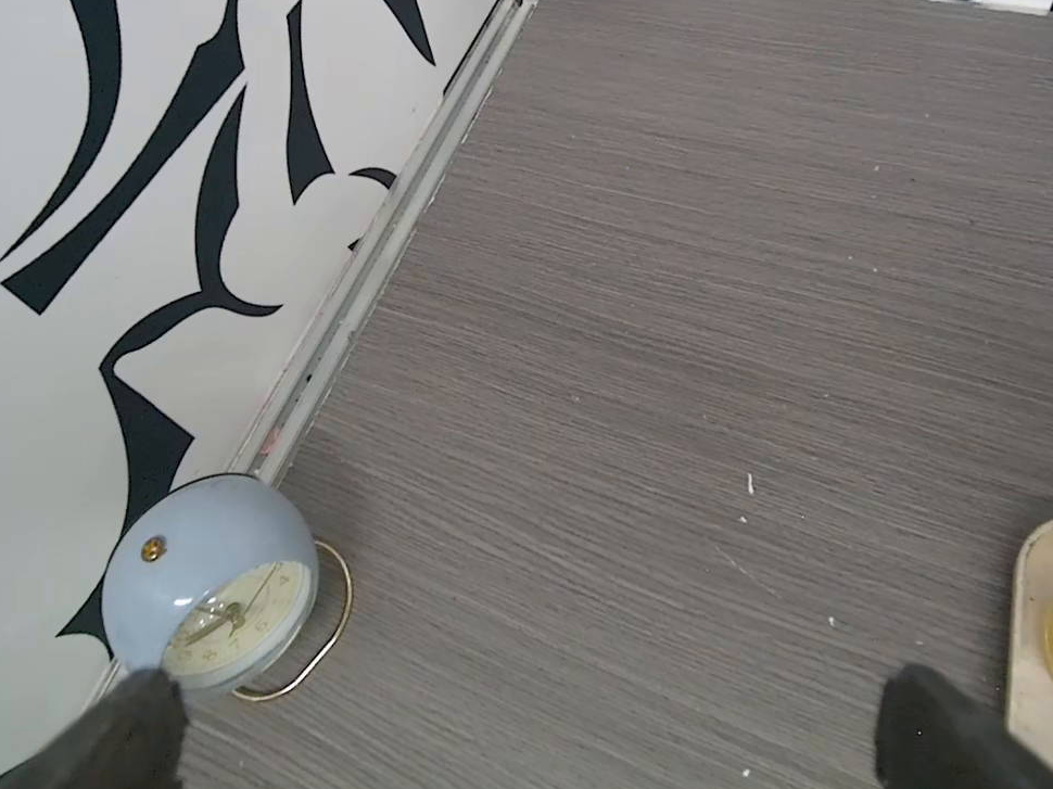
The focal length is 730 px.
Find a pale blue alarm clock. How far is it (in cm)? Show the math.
Pixel: (211, 573)
Edges: (141, 518), (279, 656)
Size in pixels = √((279 − 141)² + (656 − 518)²) = 195 px
Real size ≈ 8.4 cm
Distance = focal length × real size / size in pixels = 730 × 8.4 / 195 = 31.4 cm
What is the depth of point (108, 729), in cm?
7.6
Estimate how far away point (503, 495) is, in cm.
38.2
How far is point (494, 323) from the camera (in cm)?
43.7
